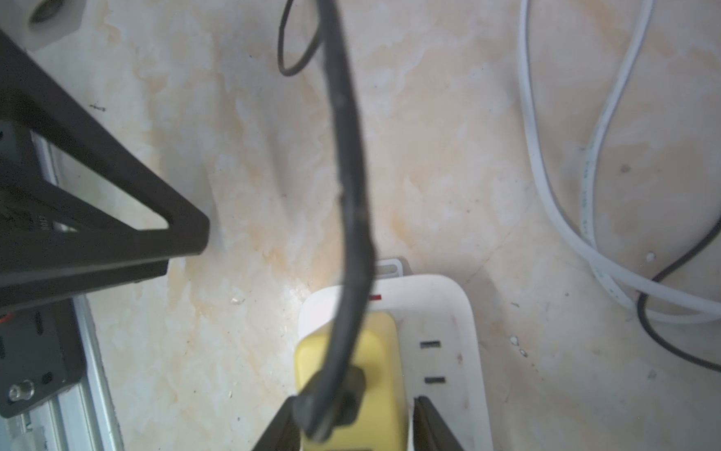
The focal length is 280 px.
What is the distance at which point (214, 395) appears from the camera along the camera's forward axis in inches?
6.17

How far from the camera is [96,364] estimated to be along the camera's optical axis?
0.18 meters

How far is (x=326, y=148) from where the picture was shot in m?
0.16

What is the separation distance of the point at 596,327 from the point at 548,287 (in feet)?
0.08

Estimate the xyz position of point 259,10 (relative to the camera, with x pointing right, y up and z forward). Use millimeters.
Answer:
(-65, 128, 183)

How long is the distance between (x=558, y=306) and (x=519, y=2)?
0.460 ft

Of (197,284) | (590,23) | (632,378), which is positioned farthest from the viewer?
(197,284)

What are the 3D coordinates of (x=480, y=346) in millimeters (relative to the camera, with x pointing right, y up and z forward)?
(56, -53, 127)

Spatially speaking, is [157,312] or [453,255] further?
[157,312]

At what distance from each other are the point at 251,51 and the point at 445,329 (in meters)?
0.19

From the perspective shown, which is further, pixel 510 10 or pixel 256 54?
pixel 256 54

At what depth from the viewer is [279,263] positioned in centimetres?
15.7

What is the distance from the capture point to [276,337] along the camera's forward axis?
15.1 cm

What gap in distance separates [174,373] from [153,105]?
170mm

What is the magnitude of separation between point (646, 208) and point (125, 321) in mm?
295

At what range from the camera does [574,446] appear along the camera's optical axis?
11.3 cm

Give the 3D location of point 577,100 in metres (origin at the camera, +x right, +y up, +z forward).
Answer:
(0.101, 0.054, 0.132)

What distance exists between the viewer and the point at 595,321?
0.386 feet

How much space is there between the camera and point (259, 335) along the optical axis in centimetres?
15.4

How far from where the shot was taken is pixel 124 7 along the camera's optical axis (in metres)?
0.21

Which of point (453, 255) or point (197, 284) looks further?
point (197, 284)

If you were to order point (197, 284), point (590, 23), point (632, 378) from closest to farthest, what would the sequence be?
1. point (632, 378)
2. point (590, 23)
3. point (197, 284)

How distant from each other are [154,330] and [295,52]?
7.34 inches
